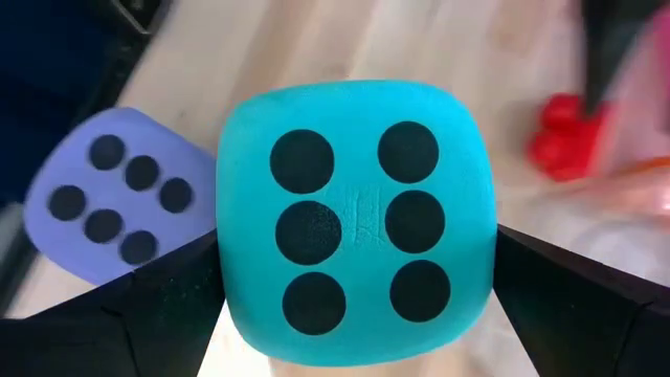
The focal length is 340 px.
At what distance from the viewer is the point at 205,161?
17.2 cm

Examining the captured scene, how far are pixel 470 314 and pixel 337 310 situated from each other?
38 mm

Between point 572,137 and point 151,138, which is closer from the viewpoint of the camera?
point 151,138

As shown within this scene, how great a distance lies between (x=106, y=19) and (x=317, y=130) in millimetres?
216

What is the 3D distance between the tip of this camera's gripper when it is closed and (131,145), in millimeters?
128

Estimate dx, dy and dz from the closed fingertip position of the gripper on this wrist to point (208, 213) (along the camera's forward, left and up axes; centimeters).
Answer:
(5.9, 7.2, 0.6)

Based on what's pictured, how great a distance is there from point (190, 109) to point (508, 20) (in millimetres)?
262

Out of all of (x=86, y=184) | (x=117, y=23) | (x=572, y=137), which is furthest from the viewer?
(x=572, y=137)

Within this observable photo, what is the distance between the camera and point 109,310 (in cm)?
5.9

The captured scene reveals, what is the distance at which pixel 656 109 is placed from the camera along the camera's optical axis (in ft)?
0.94

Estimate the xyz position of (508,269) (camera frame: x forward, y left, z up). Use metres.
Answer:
(0.093, -0.048, -0.023)

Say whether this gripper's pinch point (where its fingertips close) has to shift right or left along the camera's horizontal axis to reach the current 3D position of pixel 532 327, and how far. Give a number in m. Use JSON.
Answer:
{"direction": "right", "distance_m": 0.039}

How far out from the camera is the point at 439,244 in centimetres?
9.5

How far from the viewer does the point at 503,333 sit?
0.25 metres

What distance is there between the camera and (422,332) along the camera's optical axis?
0.10 meters

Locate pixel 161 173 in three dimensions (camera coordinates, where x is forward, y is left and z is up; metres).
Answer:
(0.167, 0.084, 0.007)

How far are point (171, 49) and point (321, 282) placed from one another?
22.7 centimetres

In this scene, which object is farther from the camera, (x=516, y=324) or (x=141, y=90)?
(x=141, y=90)

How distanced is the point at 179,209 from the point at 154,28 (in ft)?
0.50

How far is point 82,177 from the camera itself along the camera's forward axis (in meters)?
0.16

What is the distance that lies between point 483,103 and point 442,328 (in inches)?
8.71

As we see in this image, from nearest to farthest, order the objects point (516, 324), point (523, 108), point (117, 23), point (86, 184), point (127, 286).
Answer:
point (127, 286) → point (516, 324) → point (86, 184) → point (117, 23) → point (523, 108)

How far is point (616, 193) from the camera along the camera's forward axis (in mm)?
262

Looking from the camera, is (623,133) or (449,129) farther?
(623,133)

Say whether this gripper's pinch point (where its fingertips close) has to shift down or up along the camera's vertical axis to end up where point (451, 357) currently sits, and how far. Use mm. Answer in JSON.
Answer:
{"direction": "down", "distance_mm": 105}

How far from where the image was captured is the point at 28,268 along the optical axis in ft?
0.72

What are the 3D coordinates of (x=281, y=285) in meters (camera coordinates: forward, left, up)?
(0.093, 0.014, -0.027)
